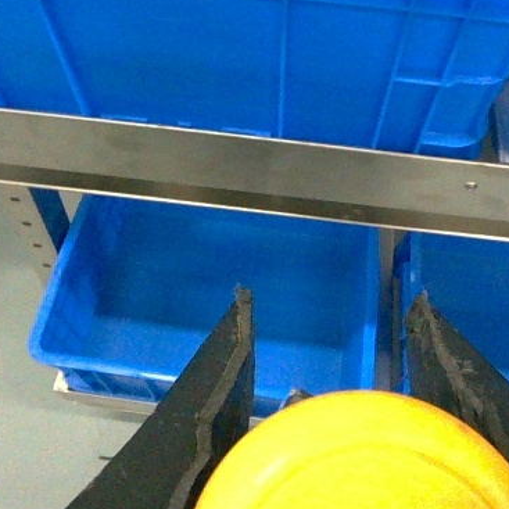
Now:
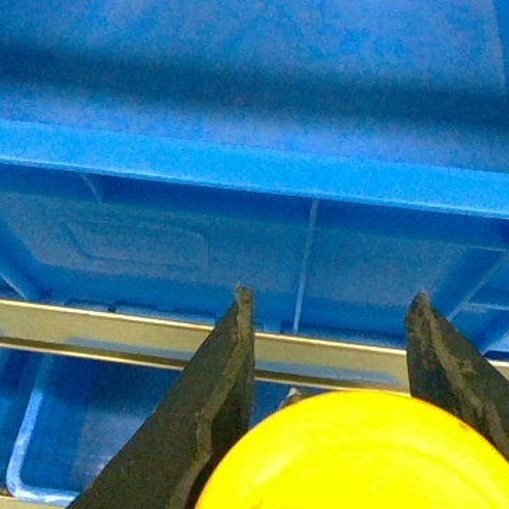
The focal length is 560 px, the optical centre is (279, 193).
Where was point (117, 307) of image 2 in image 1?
[152, 121]
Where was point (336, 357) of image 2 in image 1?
[313, 160]
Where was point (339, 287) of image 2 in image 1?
[312, 72]
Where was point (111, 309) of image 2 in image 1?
[147, 120]
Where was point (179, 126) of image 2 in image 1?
hidden
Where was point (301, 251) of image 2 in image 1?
[285, 29]
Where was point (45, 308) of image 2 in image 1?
[99, 121]
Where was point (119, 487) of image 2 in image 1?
on the gripper
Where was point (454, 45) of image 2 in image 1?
out of view
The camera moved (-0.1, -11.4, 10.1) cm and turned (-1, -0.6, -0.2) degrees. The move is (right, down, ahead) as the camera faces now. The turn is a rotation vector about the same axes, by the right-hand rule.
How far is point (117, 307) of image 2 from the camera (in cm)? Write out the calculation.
In image 1: (152, 121)
Lens distortion: small
With the camera's turn undone = (152, 121) rotated by (1, 0.6, 0.2) degrees = (158, 111)
Disparity in y = 111 - 307 = -196 px
Pixels from centre = 111 - 193 = -82 px
Depth = (focal length × move down - pixels from centre × move ahead) / disparity = (560 × (-11.4) - (-82) × 10.1) / (-196) = (-6384 - (-828.2)) / (-196) = -5555.8 / (-196) = 28.3 cm
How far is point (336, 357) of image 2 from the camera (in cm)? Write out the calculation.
In image 1: (313, 160)
Lens distortion: small
With the camera's turn undone = (313, 160) rotated by (1, 0.6, 0.2) degrees = (319, 150)
Disparity in y = 150 - 357 = -207 px
Pixels from centre = 150 - 193 = -43 px
Depth = (focal length × move down - pixels from centre × move ahead) / disparity = (560 × (-11.4) - (-43) × 10.1) / (-207) = (-6384 - (-434.3)) / (-207) = -5949.7 / (-207) = 28.7 cm
